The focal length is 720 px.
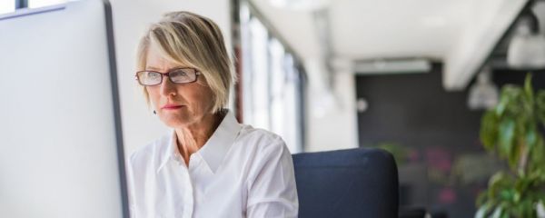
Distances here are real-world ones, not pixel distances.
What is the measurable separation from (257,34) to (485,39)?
2.58m

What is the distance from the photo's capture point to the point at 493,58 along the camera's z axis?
11906 mm

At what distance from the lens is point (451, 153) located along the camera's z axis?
1265cm

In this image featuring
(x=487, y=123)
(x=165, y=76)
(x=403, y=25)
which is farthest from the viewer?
(x=403, y=25)

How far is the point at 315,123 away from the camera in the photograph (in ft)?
42.3

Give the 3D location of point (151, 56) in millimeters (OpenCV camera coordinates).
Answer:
(-194, -83, 1157)

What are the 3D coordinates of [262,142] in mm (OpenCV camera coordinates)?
(-16, 56, 1231)

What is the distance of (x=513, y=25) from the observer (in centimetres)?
760

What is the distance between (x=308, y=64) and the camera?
477 inches

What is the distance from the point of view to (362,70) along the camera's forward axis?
1249cm

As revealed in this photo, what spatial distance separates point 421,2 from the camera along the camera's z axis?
7918mm

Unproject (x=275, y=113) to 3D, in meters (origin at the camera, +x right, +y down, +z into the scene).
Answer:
(0.04, 0.05, 9.69)

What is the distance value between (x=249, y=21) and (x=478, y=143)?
6344mm

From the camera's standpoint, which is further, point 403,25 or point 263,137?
point 403,25

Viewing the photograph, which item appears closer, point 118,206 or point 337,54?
point 118,206

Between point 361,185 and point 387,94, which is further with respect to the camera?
point 387,94

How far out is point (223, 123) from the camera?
1282 millimetres

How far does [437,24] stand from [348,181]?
8.28 metres

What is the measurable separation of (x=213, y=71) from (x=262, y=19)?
24.3 feet

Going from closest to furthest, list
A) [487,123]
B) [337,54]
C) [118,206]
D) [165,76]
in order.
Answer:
[118,206], [165,76], [487,123], [337,54]

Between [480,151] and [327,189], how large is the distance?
11.6 metres

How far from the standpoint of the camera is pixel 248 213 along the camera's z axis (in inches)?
45.9

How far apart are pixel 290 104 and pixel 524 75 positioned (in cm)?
416
